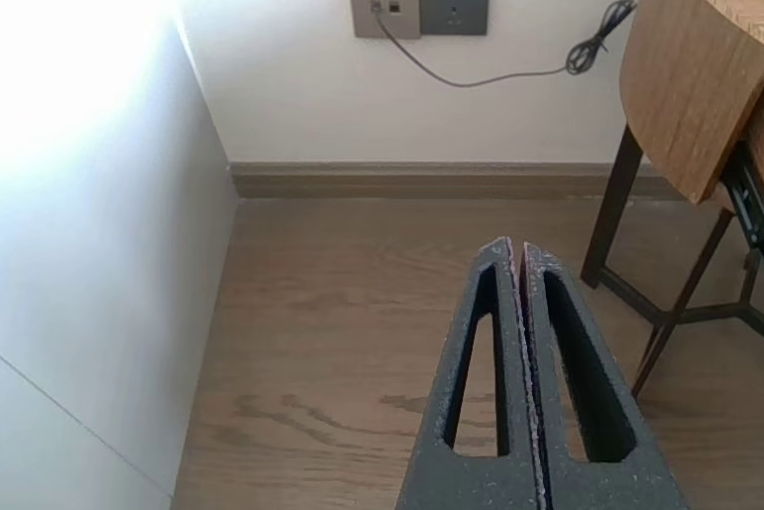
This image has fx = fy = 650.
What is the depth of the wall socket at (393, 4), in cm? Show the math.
Real size ≈ 8.6 cm
Edges: (351, 4), (419, 4)
Apparent size = 419 - 351 = 68 px
Distance from the camera = focal length × real size / apparent size = 650 × 8.6 / 68 = 82.2 cm
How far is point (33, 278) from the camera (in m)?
0.545
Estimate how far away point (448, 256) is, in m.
1.041
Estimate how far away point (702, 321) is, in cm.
96.8
